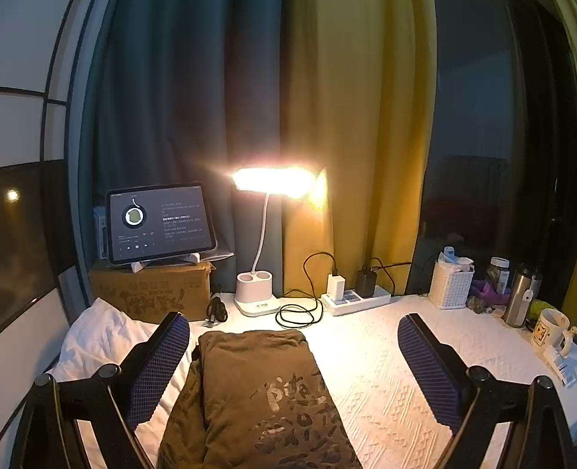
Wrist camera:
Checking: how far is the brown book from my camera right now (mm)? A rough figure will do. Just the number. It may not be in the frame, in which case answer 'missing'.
missing

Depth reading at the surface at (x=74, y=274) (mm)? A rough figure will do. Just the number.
465

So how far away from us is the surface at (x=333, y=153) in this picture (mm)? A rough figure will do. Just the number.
545

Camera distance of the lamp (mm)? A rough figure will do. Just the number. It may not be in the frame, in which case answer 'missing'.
641

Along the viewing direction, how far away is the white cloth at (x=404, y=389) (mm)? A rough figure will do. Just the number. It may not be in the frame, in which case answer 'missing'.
380

